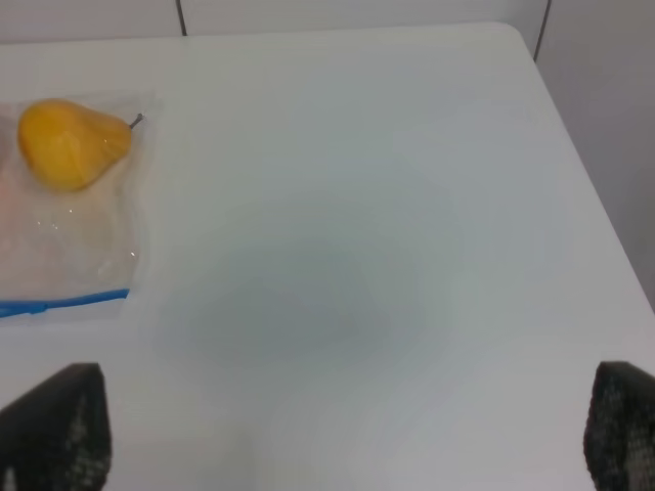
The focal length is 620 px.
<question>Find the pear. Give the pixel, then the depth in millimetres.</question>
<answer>x=73, y=142, 461mm</answer>
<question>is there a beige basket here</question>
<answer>no</answer>
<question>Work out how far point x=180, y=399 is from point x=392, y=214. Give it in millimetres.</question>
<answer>~216mm</answer>
